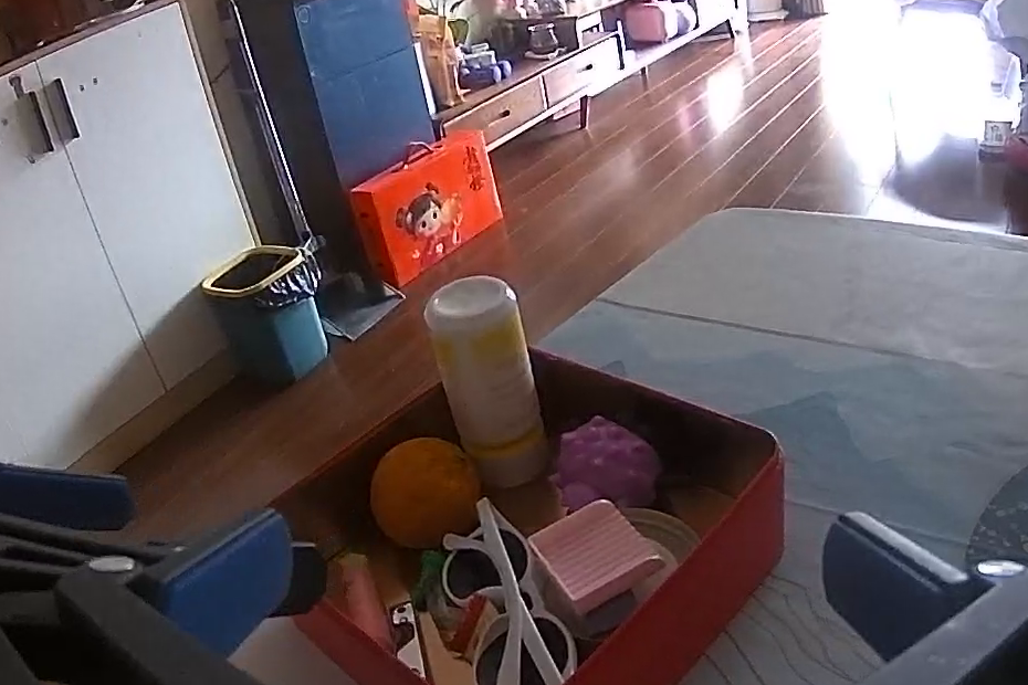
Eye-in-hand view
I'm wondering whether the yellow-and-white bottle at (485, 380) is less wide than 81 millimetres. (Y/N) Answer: Y
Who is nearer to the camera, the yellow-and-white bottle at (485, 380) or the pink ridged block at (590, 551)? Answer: pink ridged block
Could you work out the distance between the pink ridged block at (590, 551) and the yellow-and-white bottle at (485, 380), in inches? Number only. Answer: 4.3
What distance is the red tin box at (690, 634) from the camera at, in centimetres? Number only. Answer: 31.6
